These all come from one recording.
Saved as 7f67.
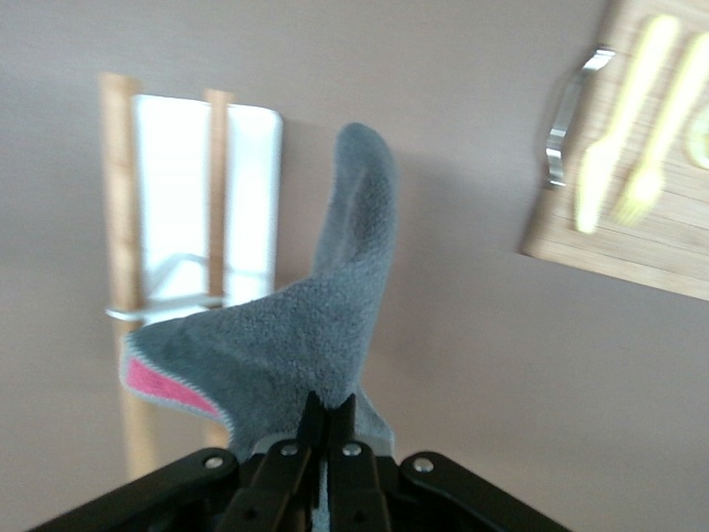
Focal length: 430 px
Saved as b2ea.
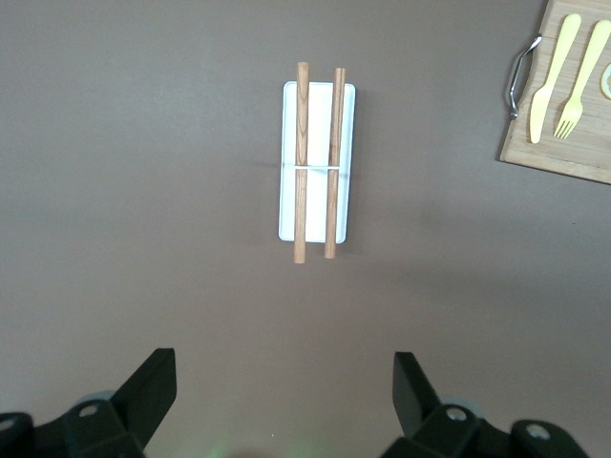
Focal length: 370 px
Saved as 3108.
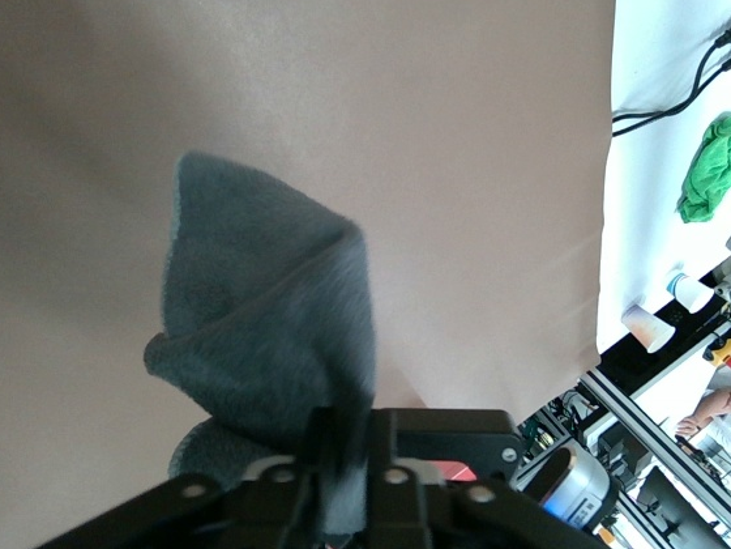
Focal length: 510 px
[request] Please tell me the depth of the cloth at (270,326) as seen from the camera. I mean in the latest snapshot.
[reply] Approx. 5.6 in
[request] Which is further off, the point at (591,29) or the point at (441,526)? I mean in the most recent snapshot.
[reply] The point at (591,29)
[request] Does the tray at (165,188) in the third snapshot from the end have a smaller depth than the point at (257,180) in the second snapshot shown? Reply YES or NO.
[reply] YES
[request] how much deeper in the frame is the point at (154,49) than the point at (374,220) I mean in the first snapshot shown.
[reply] Approx. 6.4 in
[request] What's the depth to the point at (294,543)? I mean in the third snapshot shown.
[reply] Approx. 3.9 in
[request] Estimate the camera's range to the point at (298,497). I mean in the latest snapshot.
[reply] Approx. 4.4 in
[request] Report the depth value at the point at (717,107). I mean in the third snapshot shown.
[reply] Approx. 29.0 in
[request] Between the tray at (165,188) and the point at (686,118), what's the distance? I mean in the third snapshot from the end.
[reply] Approx. 17.2 in
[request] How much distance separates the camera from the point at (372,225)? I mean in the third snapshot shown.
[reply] Approx. 21.1 in
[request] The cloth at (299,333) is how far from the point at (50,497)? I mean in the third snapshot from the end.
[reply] Approx. 16.4 in
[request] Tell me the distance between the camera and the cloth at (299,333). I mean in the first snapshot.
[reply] Approx. 5.8 in
